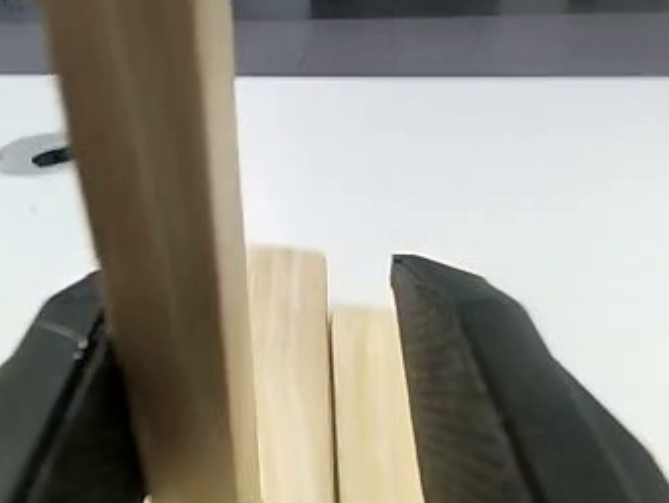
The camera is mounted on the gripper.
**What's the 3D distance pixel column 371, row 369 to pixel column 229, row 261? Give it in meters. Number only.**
0.094

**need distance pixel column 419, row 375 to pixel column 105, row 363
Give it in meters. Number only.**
0.043

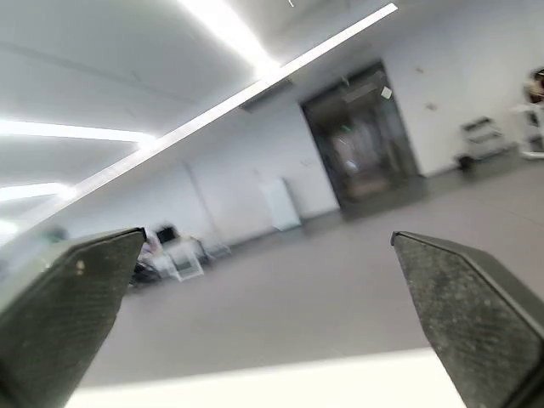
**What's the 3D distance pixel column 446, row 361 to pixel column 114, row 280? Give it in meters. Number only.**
0.096

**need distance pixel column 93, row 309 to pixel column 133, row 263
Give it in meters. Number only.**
0.021

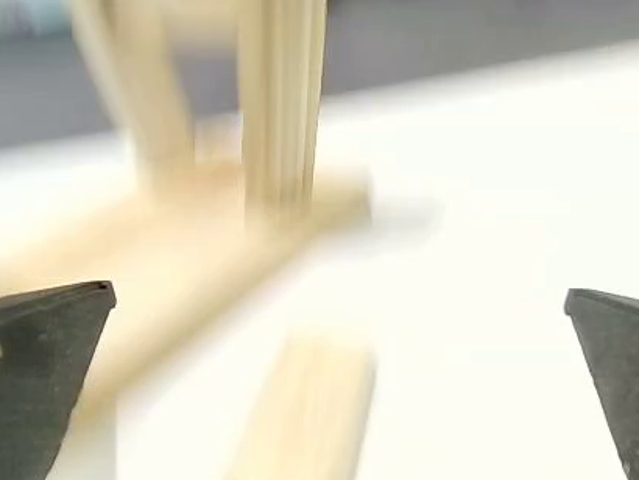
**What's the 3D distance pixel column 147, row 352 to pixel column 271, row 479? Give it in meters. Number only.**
0.089

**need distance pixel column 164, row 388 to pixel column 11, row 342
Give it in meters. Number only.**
0.136

